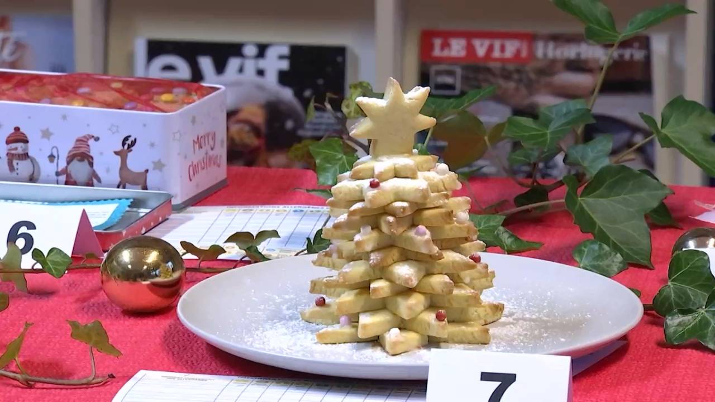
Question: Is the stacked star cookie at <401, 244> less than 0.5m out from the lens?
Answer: no

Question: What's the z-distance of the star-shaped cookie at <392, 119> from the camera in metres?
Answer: 0.893

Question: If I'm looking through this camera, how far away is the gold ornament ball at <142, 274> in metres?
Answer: 0.970

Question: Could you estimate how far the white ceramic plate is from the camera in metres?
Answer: 0.891

